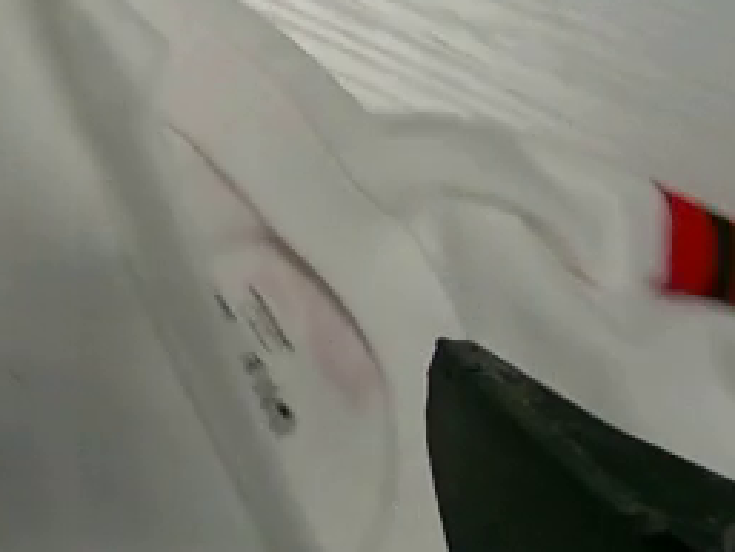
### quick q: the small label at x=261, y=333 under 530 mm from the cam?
yes

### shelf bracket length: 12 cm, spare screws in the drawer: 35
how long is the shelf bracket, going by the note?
12 cm

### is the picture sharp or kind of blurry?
kind of blurry

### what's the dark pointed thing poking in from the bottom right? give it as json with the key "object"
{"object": "gripper finger"}

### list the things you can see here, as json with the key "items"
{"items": ["white cloth garment", "black gripper finger", "red and black striped thing", "dark printed marks on the cloth"]}

